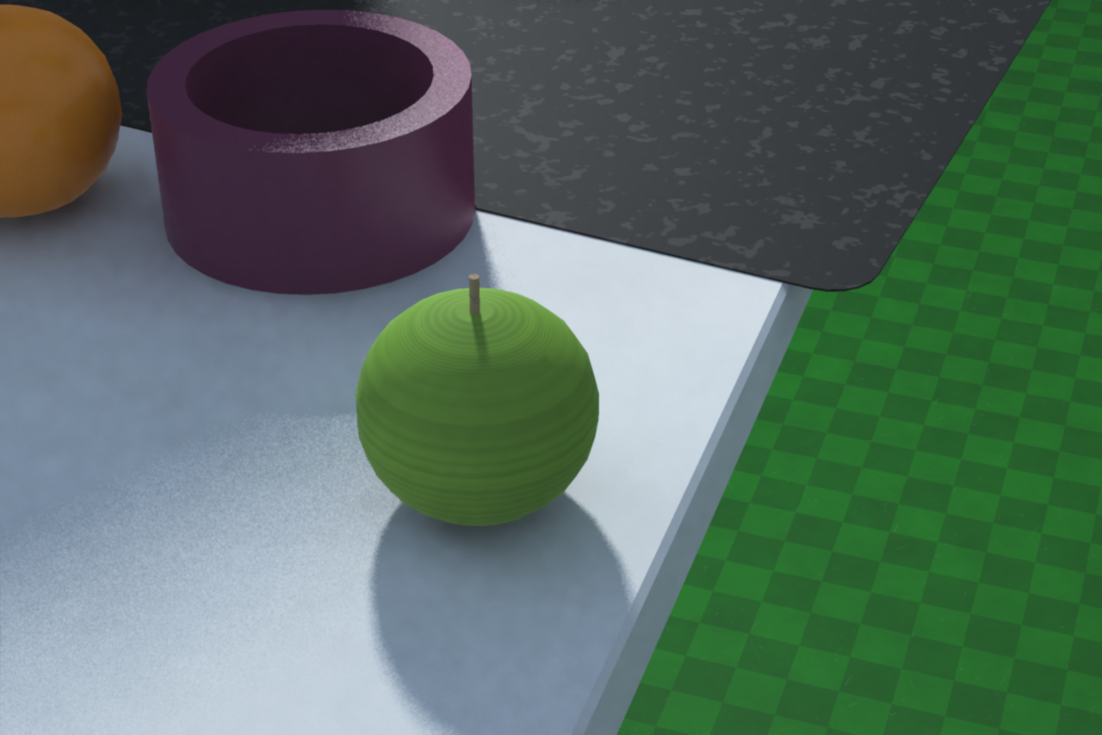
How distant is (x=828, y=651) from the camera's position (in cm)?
164.4

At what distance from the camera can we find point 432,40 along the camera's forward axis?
0.616 m

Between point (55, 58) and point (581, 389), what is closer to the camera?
point (581, 389)

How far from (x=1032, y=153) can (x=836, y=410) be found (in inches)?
24.41

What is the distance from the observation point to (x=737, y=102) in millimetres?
686

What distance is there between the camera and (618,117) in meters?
0.677

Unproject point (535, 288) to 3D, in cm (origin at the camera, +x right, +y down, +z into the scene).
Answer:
(-0.5, -2.4, 58.6)

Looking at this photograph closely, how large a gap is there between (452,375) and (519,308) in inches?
1.11

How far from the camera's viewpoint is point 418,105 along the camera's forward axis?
1.900 feet

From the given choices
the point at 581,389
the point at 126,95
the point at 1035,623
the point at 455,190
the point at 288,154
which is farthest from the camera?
the point at 1035,623

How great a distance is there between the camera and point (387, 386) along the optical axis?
0.466 m

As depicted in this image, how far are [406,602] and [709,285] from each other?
166mm

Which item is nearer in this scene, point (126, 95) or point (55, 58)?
point (55, 58)

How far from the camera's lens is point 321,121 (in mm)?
646

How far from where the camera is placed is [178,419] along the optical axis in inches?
20.90

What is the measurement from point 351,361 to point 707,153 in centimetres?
16.5

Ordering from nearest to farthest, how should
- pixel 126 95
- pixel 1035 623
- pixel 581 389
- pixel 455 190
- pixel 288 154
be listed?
pixel 581 389 → pixel 288 154 → pixel 455 190 → pixel 126 95 → pixel 1035 623

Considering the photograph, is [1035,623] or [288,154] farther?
[1035,623]

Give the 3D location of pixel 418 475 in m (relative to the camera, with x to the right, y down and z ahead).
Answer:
(-0.032, 0.026, 0.465)

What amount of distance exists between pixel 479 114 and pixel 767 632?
105.6cm

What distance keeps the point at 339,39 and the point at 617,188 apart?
0.103 meters

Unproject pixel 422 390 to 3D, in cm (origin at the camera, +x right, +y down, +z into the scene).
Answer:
(-3.1, 0.5, 46.0)

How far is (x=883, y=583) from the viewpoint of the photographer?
1.716 m
